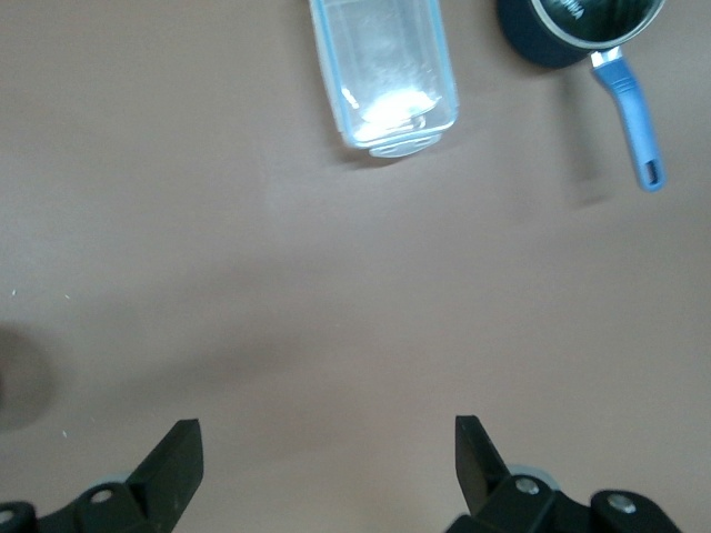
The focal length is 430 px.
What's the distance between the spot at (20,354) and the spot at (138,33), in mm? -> Somewhere around 412 mm.
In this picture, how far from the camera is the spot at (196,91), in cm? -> Maybe 51 cm.
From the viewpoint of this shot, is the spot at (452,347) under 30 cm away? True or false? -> false
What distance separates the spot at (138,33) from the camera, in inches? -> Close to 19 in.
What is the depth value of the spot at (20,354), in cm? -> 52 cm or so.
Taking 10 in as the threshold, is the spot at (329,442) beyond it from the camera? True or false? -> true
